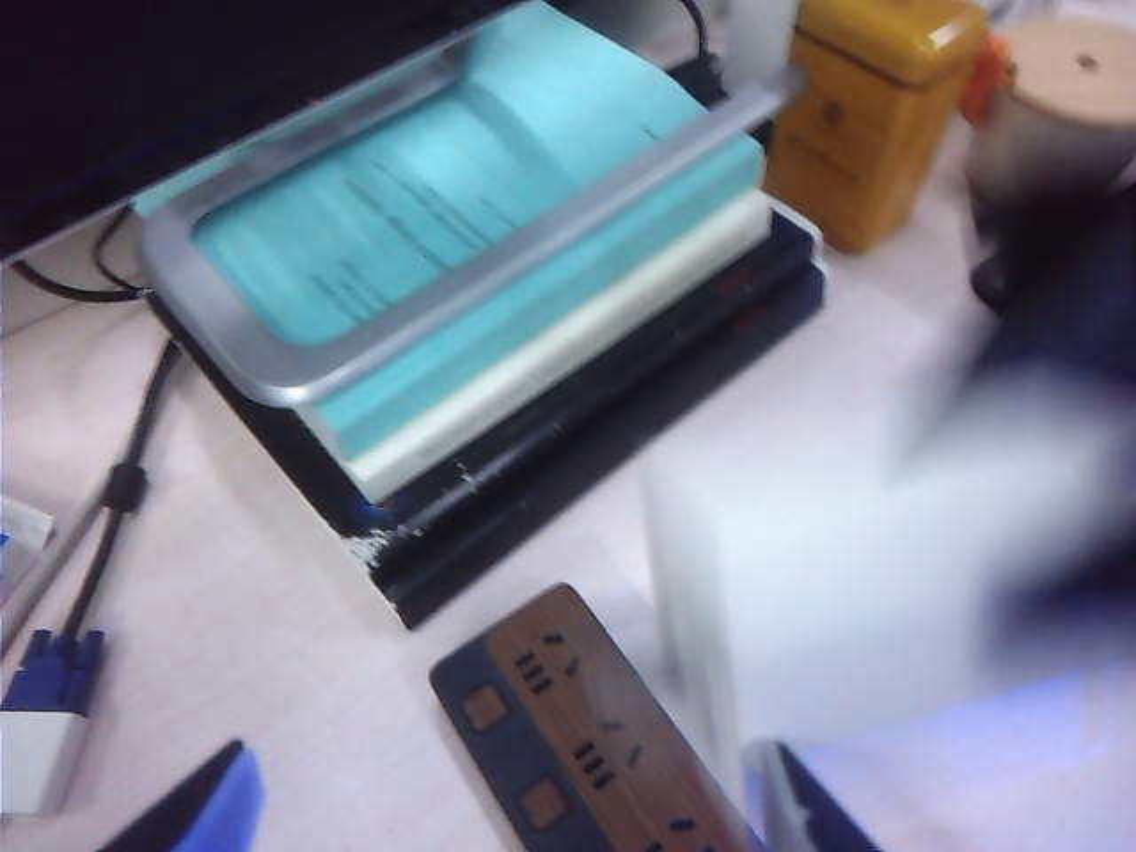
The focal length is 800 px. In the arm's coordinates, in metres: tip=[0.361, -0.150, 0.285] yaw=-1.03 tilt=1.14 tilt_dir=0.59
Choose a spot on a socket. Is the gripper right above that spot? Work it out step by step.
Socket: pixel (590, 767)
Where the gripper would land: below the image
Gap right in the image ~ -0.009 m
Gap up in the image ~ 0.053 m
Image right, in the arm's axes = (cos(yaw), sin(yaw)) = (cos(-1.03), sin(-1.03)) = (0.515, -0.857)
Image up, in the arm's axes = (-sin(yaw), cos(yaw)) = (0.857, 0.515)
Move = gap right * image right + gap up * image up = -0.009 * (0.515, -0.857) + 0.053 * (0.857, 0.515) = (0.041, 0.035) m
New position = tip + move = (0.361, -0.150) + (0.041, 0.035) = (0.402, -0.115) m
Distance to move = sqrt(0.041**2 + 0.035**2) = 0.054 m
Lined up (within 0.02 m)? 0.054 >= 0.02, so no
